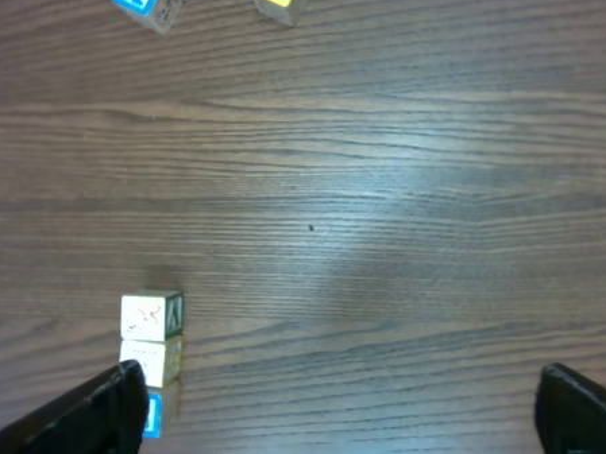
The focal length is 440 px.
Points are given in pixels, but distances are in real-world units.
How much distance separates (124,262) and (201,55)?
0.164 meters

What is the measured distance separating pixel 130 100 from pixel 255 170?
0.363 feet

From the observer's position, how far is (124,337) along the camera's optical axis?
30.5 centimetres

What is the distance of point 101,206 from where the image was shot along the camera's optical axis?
34.2 cm

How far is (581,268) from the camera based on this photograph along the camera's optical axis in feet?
0.944

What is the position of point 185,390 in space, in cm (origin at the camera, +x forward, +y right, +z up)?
(33.1, -8.6, -12.1)

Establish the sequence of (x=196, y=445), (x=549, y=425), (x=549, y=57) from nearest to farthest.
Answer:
(x=549, y=425) < (x=549, y=57) < (x=196, y=445)

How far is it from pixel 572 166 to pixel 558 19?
10.4 cm

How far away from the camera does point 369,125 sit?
1.021 feet

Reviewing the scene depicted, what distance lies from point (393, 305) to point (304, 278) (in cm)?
6.6

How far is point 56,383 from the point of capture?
13.66 inches

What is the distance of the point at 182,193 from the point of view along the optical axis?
0.332 meters

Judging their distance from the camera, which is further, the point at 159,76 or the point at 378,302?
the point at 159,76

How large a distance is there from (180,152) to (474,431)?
0.293 m

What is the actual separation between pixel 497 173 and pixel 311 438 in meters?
0.232

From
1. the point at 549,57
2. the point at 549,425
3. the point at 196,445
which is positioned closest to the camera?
the point at 549,425

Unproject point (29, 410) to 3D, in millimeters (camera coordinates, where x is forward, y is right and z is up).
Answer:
(350, -208, -140)

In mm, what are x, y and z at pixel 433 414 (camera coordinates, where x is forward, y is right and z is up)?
(303, 93, -133)

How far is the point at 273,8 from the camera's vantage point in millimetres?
303

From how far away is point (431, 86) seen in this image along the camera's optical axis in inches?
11.98

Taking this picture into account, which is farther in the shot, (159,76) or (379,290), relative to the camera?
(159,76)

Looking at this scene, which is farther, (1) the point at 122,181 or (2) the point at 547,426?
(1) the point at 122,181

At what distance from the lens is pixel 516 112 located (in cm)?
29.5
